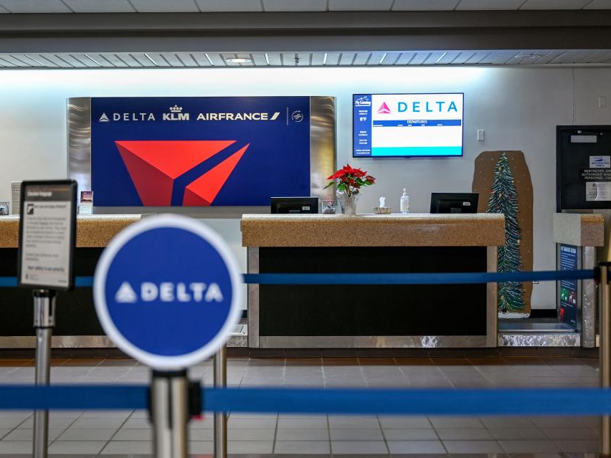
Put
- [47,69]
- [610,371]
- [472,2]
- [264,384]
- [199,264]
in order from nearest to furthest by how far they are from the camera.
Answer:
[199,264]
[610,371]
[264,384]
[472,2]
[47,69]

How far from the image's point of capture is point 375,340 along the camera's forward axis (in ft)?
17.9

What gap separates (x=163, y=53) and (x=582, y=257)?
4.32 metres

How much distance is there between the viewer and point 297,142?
779cm

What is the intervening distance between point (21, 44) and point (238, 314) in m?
6.28

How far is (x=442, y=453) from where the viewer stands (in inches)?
130

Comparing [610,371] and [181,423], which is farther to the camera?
[610,371]

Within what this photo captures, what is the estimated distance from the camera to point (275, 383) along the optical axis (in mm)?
4657

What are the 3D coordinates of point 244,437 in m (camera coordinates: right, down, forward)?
(-0.32, 1.09, 3.55)

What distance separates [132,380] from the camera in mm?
4709

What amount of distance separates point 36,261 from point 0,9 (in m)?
5.08

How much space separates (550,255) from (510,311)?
0.80 m

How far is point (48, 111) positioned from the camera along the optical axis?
794 centimetres

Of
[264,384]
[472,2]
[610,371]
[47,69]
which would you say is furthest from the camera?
[47,69]

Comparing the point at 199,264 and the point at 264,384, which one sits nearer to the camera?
the point at 199,264

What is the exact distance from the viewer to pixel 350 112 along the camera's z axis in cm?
793

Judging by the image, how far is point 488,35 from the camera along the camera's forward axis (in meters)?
6.63

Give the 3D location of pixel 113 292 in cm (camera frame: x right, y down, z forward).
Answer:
(-35, 11, 122)

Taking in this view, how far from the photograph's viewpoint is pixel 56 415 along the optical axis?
3.93 m

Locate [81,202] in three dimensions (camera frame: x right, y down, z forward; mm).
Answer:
(-2015, -239, 6070)

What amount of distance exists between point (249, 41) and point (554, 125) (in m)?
3.75

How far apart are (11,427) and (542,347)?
13.1 ft

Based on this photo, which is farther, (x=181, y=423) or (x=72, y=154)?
(x=72, y=154)
